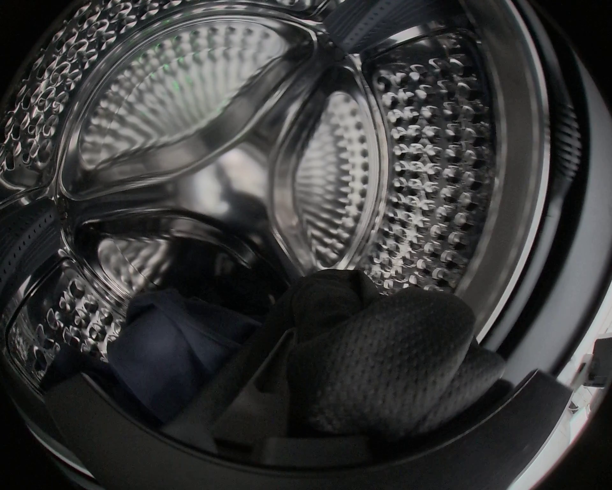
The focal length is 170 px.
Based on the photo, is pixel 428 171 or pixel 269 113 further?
pixel 428 171

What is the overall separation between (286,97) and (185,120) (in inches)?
4.33

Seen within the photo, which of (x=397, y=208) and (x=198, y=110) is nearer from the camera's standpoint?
(x=198, y=110)

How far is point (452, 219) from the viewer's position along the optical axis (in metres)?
0.18

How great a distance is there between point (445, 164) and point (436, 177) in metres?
0.02

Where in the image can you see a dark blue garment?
(172, 344)

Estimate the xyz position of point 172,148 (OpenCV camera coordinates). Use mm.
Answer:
(-131, -95, 120)

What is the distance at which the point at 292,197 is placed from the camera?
0.658ft

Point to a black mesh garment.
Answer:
[382, 358]

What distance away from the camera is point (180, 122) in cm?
11.6

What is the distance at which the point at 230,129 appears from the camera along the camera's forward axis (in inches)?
5.28

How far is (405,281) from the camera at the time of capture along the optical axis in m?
0.23

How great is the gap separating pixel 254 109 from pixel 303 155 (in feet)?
0.25

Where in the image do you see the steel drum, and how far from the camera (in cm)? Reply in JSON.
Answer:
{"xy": [421, 160], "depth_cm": 19.9}

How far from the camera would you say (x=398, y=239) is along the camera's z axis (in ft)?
0.84

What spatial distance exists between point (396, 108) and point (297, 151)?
6.99 inches

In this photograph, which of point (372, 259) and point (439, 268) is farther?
point (372, 259)

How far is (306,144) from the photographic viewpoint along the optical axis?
0.18 metres

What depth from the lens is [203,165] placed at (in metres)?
0.14

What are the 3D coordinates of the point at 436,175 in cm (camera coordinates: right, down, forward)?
(18.4, -9.8, 18.6)
